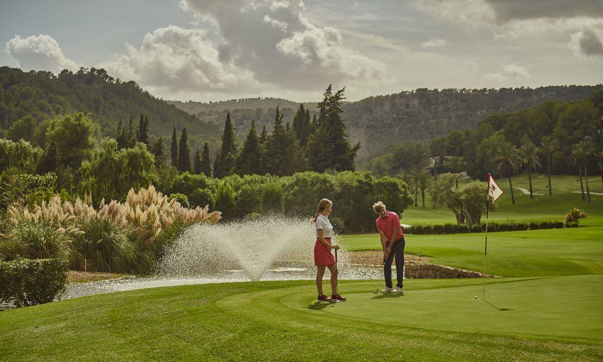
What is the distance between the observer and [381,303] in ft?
34.5

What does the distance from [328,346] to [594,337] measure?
136 inches

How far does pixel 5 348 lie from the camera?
9.23 meters

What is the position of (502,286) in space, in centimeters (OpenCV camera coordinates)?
(458, 241, 1256)

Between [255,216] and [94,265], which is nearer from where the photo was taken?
[94,265]

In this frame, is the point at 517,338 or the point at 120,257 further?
the point at 120,257

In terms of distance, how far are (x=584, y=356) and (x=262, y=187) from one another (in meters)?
56.8

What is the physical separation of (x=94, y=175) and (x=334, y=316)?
45.1 meters

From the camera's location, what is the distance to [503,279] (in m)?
15.5

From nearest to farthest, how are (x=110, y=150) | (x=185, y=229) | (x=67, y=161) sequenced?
1. (x=185, y=229)
2. (x=110, y=150)
3. (x=67, y=161)

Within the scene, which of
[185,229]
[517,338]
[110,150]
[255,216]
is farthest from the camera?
[255,216]

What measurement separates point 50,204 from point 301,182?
161 feet

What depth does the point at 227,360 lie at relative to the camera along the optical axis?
7.73 metres

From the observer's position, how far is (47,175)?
35.2 metres

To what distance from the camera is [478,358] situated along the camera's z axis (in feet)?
22.6

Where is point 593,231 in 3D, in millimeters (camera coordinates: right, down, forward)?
(25151, 4348, 47469)

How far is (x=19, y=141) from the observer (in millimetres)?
62250

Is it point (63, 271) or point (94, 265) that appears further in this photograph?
point (94, 265)

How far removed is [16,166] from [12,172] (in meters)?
10.1

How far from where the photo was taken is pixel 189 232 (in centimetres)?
2783

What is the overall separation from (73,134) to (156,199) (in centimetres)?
5425

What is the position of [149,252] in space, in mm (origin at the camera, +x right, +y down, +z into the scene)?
(-6900, 3240, 25109)

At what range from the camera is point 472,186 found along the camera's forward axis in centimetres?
7494
